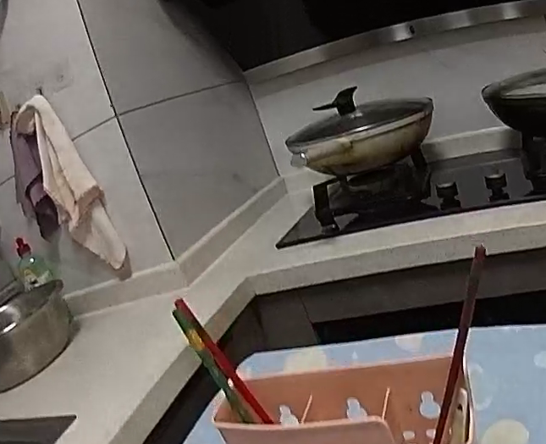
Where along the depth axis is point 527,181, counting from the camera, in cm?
Approx. 90.0 centimetres
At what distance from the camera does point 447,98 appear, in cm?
Approx. 126.4 centimetres
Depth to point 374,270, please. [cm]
Approx. 84.3 centimetres
